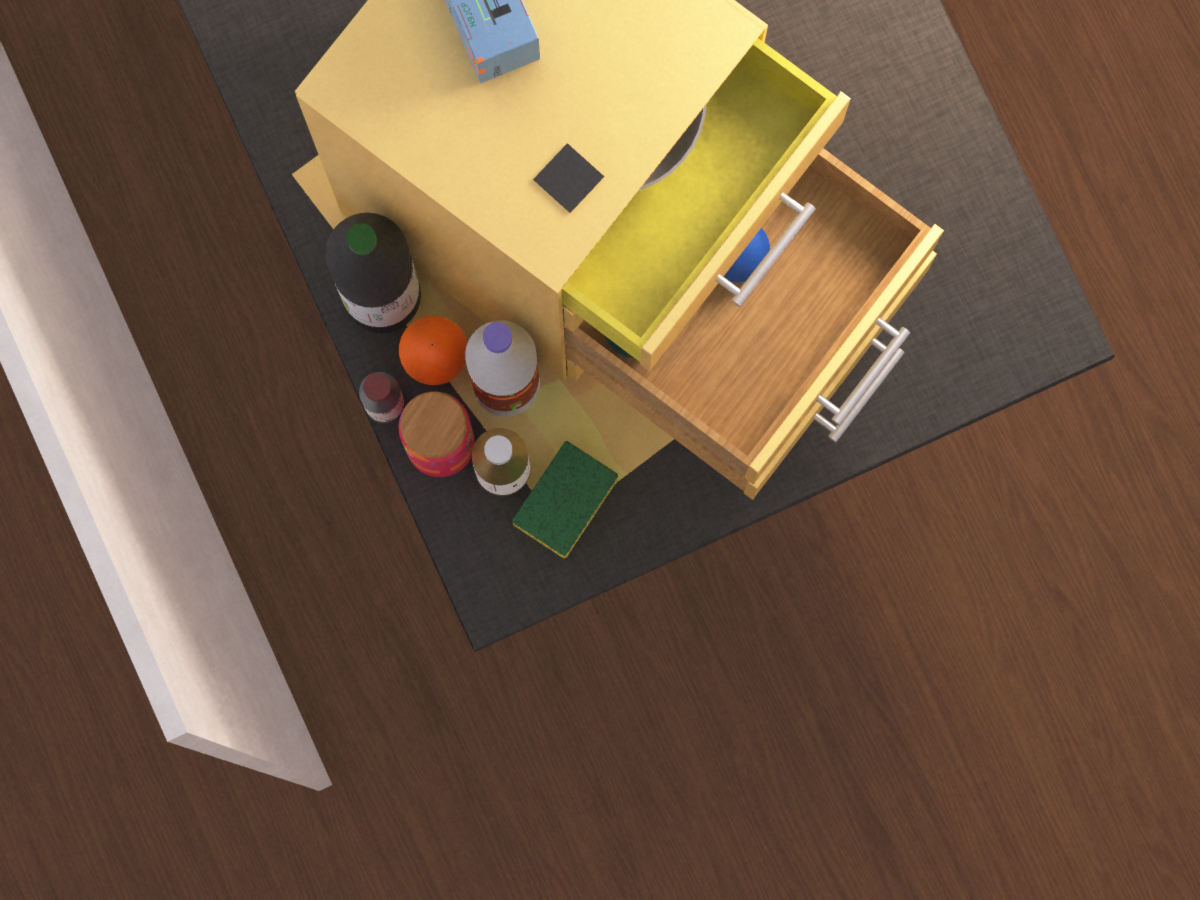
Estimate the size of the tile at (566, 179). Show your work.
Physical size ≈ 4.8 cm
Opposite edges: (552, 195), (585, 159)
Apparent size = √((585 - 552)² + (195 - 159)²) = 49 px
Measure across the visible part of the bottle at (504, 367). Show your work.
Physical size ≈ 7.3 cm
Opposite edges: (469, 374), (537, 362)
Apparent size = √((537 - 469)² + (374 - 362)²) = 69 px
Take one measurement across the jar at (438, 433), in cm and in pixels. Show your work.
Physical size ≈ 7.6 cm
Opposite edges: (403, 445), (470, 423)
Apparent size = √((470 - 403)² + (445 - 423)²) = 71 px
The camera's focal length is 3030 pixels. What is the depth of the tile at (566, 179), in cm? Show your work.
Distance from the camera = focal length · physical size / apparent size = 3030 · 4.8 / 49 = 296.8 cm
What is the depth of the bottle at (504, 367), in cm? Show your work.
Distance from the camera = focal length · physical size / apparent size = 3030 · 7.3 / 69 = 320.6 cm
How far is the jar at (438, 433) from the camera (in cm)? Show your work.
Distance from the camera = focal length · physical size / apparent size = 3030 · 7.6 / 71 = 324.3 cm
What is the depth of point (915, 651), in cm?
431.7
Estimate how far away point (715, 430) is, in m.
3.205
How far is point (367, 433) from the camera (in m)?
4.361
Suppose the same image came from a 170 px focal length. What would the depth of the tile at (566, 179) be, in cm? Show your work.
Distance from the camera = focal length · physical size / apparent size = 170 · 4.8 / 49 = 16.7 cm
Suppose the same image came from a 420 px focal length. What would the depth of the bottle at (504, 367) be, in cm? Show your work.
Distance from the camera = focal length · physical size / apparent size = 420 · 7.3 / 69 = 44.4 cm
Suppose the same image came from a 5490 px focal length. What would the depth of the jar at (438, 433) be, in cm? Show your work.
Distance from the camera = focal length · physical size / apparent size = 5490 · 7.6 / 71 = 587.7 cm
